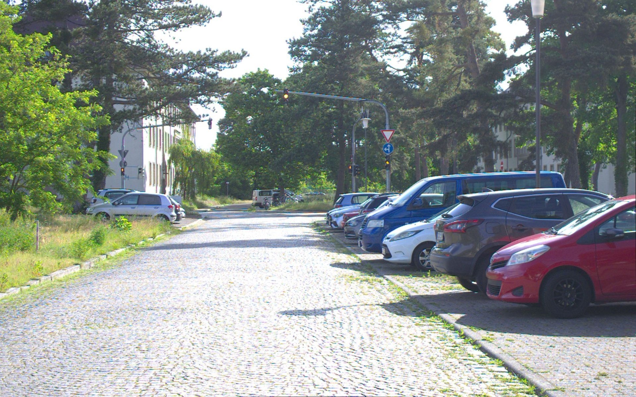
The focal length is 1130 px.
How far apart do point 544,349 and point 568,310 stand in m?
2.32

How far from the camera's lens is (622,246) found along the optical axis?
13.6 m

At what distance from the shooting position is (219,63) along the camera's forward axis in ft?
226

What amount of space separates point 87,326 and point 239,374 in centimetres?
412

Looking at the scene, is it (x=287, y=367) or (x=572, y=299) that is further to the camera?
(x=572, y=299)

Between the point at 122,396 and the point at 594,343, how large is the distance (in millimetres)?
5443

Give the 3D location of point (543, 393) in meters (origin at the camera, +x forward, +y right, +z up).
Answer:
(8.93, 1.79, -1.56)

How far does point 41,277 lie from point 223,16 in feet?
170

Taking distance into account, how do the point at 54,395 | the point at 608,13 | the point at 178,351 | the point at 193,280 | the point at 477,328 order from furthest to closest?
the point at 608,13 → the point at 193,280 → the point at 477,328 → the point at 178,351 → the point at 54,395

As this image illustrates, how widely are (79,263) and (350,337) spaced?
40.1 feet

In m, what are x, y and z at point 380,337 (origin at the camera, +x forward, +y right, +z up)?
(12.11, 0.69, -1.52)

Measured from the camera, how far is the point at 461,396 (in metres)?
8.73

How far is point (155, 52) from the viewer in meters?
66.9

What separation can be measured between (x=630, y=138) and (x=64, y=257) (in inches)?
1710

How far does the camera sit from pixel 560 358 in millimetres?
10852

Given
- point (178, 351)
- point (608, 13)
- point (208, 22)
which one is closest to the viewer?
point (178, 351)

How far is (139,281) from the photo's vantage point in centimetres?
2006

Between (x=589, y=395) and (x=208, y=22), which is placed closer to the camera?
(x=589, y=395)

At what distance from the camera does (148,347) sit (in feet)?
36.9

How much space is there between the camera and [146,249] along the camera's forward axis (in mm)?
31290

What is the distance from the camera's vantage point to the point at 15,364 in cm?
1028

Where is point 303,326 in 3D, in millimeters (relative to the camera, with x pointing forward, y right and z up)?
(12877, -139, -1490)

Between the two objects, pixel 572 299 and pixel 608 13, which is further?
pixel 608 13
